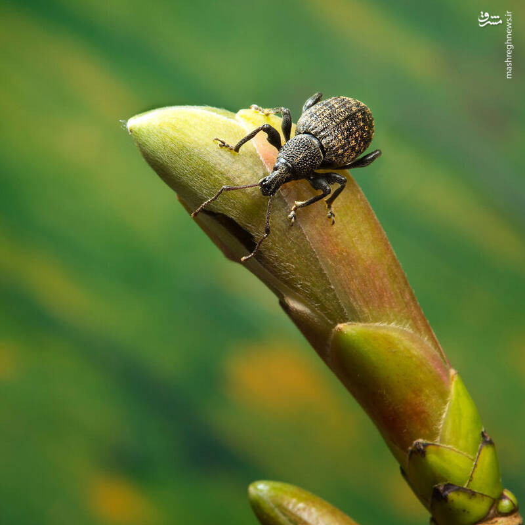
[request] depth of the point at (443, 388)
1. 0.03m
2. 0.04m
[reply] 2
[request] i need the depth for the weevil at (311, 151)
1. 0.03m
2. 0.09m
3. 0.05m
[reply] 3
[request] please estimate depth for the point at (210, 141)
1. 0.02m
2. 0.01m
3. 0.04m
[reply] 3
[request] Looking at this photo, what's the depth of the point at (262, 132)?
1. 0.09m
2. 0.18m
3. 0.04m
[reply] 3
